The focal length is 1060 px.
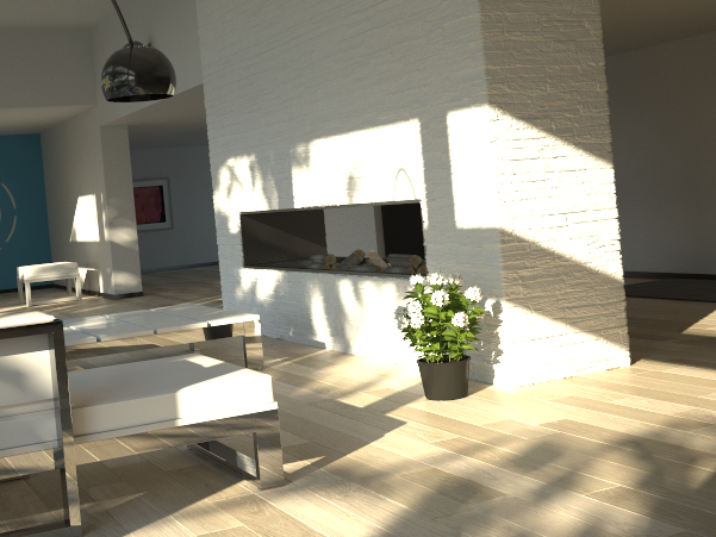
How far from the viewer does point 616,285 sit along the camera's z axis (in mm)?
5116

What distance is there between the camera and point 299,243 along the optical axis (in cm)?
788

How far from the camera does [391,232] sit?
1031cm

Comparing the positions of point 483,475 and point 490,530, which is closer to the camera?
point 490,530

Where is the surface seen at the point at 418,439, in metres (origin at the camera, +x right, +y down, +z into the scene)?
(0.22, 0.64, 4.01)

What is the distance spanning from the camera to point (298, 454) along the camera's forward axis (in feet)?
12.9

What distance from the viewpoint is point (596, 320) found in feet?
16.6

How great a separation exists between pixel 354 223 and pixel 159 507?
24.1 ft

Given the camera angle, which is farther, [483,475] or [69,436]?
[483,475]

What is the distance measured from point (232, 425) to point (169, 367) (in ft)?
1.67

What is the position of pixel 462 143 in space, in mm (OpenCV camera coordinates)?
(492, -589, 4976)

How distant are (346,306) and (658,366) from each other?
190 cm

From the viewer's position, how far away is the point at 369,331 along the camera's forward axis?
19.7 ft

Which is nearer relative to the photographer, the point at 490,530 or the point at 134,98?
the point at 490,530

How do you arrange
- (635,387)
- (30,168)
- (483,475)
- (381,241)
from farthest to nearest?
(30,168) > (381,241) > (635,387) > (483,475)

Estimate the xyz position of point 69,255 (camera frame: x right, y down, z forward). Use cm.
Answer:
(-378, -17, 1370)

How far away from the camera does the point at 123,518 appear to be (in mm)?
3278

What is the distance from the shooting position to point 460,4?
4853 mm

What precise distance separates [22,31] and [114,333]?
6738 mm

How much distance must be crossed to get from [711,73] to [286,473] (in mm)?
5963

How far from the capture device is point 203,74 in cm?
800

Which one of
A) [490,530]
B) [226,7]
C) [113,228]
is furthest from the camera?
[113,228]

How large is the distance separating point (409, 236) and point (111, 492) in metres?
7.02
